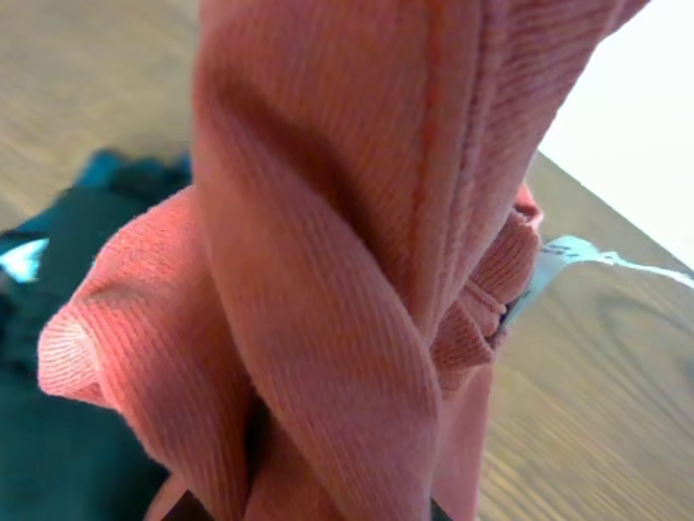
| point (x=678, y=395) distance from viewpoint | 0.477 m |
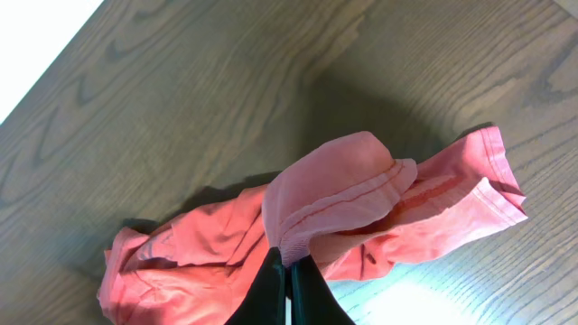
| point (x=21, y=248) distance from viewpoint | 0.511 m |
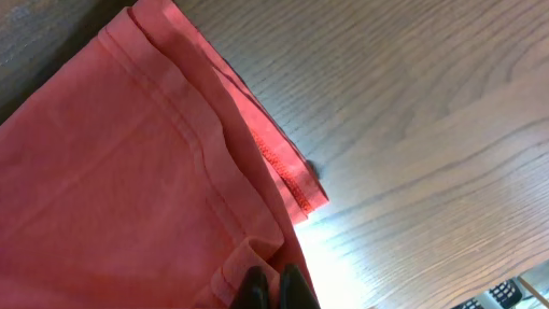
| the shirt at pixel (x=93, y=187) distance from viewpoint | 0.201 m |
